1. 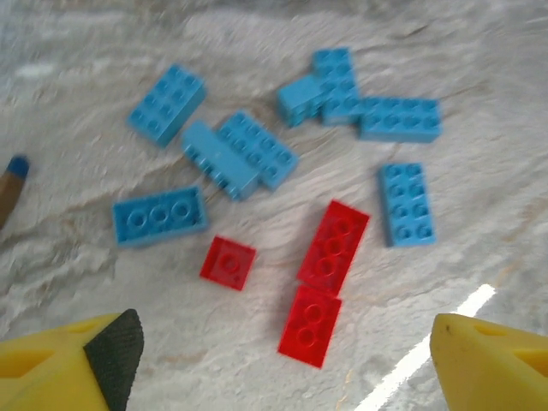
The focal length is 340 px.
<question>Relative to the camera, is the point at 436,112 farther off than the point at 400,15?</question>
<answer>No.</answer>
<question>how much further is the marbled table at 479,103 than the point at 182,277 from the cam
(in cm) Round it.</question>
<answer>The marbled table at 479,103 sits 4 centimeters further back.</answer>
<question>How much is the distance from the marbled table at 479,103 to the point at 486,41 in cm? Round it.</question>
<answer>I'd say 7 centimeters.</answer>
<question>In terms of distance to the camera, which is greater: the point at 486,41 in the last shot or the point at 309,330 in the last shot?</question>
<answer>The point at 486,41 in the last shot is deeper.</answer>
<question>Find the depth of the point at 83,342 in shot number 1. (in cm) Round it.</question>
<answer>7 centimeters from the camera.</answer>
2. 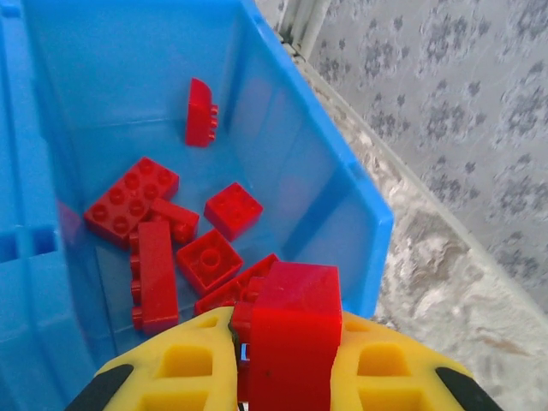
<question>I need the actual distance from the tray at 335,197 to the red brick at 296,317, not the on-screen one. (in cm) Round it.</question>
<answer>It comes to 13 centimeters.</answer>
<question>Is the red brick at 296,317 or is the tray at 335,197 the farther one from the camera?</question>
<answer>I'd go with the tray.</answer>
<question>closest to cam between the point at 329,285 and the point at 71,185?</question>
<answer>The point at 329,285 is in front.</answer>
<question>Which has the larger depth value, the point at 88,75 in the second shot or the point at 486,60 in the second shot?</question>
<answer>The farther one is the point at 486,60 in the second shot.</answer>
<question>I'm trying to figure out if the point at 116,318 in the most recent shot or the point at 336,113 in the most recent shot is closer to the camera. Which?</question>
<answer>Going with the point at 116,318 in the most recent shot.</answer>
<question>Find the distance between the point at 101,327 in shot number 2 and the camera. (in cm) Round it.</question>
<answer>It's 19 centimeters away.</answer>
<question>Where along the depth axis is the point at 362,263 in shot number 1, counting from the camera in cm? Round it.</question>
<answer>Somewhere near 26 centimeters.</answer>
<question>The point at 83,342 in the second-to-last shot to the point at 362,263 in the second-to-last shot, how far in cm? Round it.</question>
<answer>Approximately 22 centimeters.</answer>
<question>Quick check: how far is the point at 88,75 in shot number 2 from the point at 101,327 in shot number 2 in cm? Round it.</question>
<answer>Around 17 centimeters.</answer>
